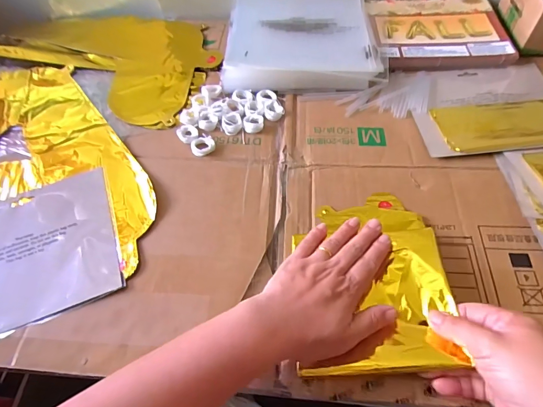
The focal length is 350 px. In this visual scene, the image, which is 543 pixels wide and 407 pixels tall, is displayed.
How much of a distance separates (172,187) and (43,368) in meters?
0.220

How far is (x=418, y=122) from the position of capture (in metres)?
0.462

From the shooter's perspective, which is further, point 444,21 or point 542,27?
point 444,21

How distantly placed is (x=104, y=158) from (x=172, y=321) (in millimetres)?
239

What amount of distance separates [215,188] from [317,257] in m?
0.154

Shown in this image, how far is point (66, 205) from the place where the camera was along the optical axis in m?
0.423

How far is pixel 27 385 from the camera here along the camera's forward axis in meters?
0.708

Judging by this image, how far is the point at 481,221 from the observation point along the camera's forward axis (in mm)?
384

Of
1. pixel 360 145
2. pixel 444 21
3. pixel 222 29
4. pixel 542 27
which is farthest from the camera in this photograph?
pixel 222 29

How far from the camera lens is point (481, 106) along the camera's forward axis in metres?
0.459

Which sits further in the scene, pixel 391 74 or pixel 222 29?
pixel 222 29

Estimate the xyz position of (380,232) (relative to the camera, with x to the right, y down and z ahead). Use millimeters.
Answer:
(111, 30, 364)

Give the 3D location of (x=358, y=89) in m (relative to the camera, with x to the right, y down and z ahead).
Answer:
(0.123, -0.163, 0.507)

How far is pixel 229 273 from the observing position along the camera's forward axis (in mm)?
364

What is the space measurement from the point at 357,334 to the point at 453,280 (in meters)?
0.126

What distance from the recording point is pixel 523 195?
1.236ft

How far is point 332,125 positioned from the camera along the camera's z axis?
0.470 m

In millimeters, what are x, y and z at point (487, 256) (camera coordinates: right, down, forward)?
(218, 54, 363)

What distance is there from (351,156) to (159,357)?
1.012ft

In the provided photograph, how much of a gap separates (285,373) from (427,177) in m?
0.267

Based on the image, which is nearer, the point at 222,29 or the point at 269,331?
the point at 269,331

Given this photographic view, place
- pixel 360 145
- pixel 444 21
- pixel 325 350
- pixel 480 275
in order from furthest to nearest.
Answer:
pixel 444 21
pixel 360 145
pixel 480 275
pixel 325 350

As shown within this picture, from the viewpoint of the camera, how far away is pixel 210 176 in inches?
16.88
